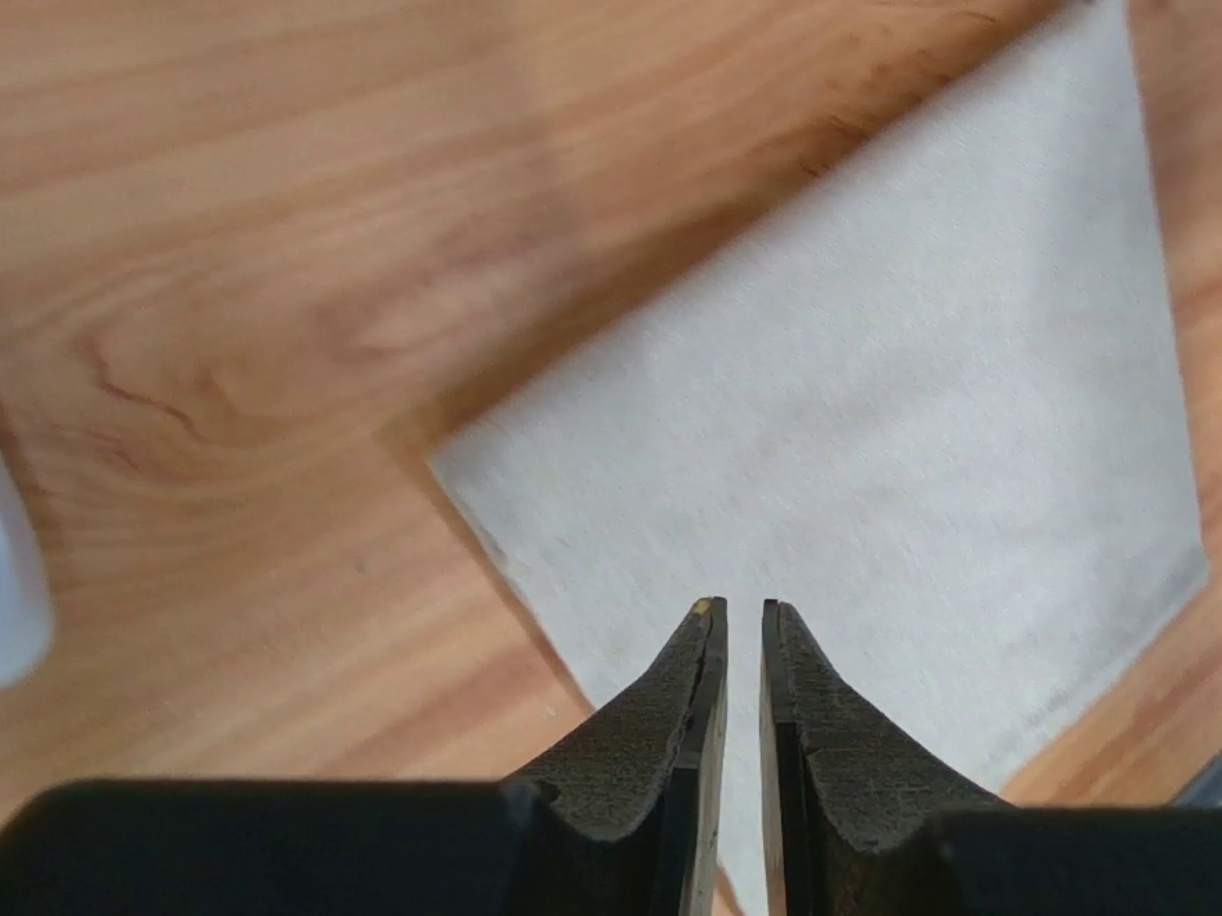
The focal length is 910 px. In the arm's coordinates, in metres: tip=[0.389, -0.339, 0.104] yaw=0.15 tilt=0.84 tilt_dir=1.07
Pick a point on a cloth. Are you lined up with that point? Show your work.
Cloth: at (862, 435)
Spot straight below the gripper: (538, 508)
Gap right in the picture ≈ 0.105 m
Gap up in the picture ≈ 0.009 m
Picture right, in the arm's axes = (cos(yaw), sin(yaw)) = (cos(0.15), sin(0.15)) = (0.989, 0.149)
Picture up, in the arm's axes = (-sin(yaw), cos(yaw)) = (-0.149, 0.989)
Move = gap right × picture right + gap up × picture up = 0.105 × (0.989, 0.149) + 0.009 × (-0.149, 0.989) = (0.103, 0.025) m
Goal = tip + move = (0.389, -0.339) + (0.103, 0.025) = (0.492, -0.314) m
Length of the move = √(0.103² + 0.025²) = 0.106 m
Lined up (within 0.02 m)? 0.106 ≥ 0.02, so no
